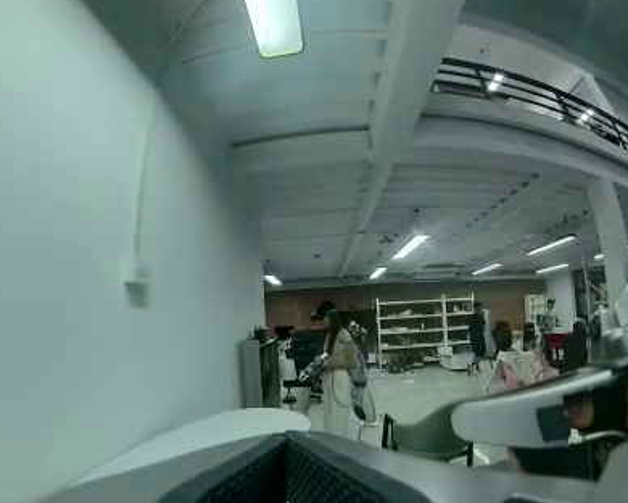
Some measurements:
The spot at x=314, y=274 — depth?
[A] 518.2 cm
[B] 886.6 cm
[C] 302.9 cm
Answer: A
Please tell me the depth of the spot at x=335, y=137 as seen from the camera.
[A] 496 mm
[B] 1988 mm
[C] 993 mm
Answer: B
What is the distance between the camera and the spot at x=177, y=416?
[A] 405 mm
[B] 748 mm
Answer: B
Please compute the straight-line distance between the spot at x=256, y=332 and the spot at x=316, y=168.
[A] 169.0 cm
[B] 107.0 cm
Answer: A
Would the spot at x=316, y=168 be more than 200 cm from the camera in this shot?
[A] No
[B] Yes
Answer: B
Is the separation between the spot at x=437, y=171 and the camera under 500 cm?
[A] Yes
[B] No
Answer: A
